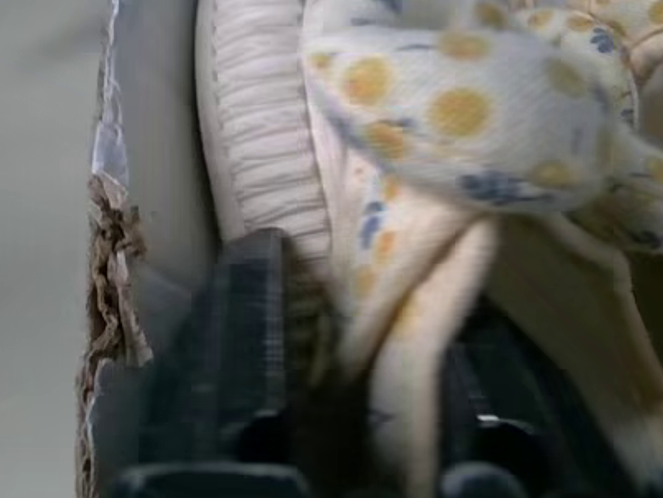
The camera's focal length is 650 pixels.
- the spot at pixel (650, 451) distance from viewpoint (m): 0.109
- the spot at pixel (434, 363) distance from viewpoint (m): 0.071
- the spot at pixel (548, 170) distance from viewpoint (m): 0.067
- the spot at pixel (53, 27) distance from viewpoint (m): 0.235
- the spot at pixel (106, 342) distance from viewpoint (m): 0.072
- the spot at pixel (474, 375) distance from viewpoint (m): 0.068
